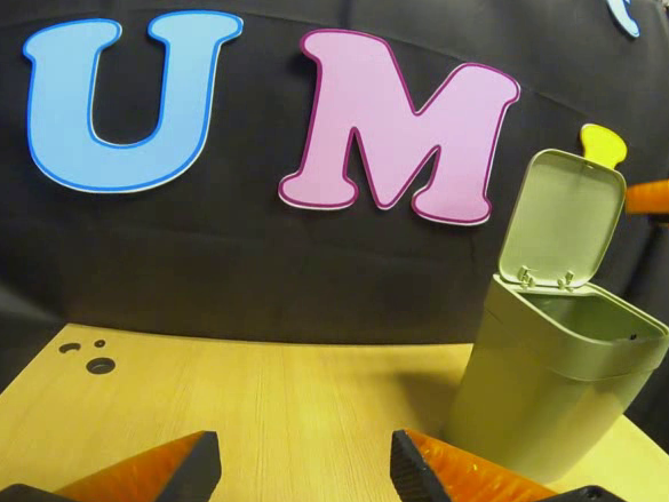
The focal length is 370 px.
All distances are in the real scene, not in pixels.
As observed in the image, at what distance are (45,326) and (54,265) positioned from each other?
0.562ft

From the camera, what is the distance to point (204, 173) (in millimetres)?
462

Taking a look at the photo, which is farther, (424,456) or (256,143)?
(256,143)

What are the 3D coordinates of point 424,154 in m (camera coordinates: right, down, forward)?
(0.133, -0.160, 0.510)

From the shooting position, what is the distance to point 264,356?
2.009 feet

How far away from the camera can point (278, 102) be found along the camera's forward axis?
17.54 inches

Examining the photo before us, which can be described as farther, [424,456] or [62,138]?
[62,138]

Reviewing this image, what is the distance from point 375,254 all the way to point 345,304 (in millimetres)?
113

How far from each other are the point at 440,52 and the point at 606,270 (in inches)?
26.20

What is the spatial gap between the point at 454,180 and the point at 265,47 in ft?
1.139

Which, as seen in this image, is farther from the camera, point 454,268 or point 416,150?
point 454,268

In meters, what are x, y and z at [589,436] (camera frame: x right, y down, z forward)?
(0.319, 0.243, 0.310)

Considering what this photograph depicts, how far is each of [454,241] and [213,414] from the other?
19.01 inches

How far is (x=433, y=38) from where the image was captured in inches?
17.66

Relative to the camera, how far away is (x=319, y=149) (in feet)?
1.579

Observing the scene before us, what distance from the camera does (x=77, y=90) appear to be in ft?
1.153

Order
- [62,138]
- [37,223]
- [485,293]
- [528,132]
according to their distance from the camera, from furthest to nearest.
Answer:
1. [485,293]
2. [528,132]
3. [37,223]
4. [62,138]

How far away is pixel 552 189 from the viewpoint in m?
0.396

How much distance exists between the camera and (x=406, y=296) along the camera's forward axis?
622 mm

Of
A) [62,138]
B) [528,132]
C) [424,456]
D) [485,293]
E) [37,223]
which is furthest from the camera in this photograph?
[485,293]

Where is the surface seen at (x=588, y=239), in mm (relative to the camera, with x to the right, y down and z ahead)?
(358, -26, 427)

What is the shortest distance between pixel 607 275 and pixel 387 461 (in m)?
0.715

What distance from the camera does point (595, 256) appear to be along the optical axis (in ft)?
1.434
